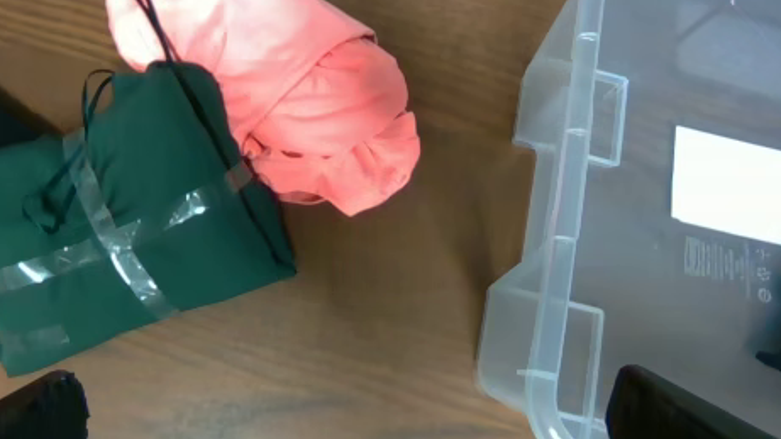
| jaw tips to the container located at <710, 41> forward along the gripper's axis (centimetres) | 28.8 |
| TCP lateral offset to the container located at <710, 41> (centimetres; use signs: + is right) | 24.0 |
| end effector lateral offset to the pink garment located at <310, 82> (centimetres; count right as positive) | -1.5 |
| Up/down to aim the jaws at the container located at <710, 41> (camera frame) | up |
| lateral gap from the fingertips to the green garment located at <221, 255> (centimetres; positive means right) | -6.4 |
| TCP to the pink garment located at <310, 82> along tool axis (centimetres) | 25.3 |
| approach-axis distance from the gripper tips to the green garment located at <221, 255> (centimetres) | 19.3 |
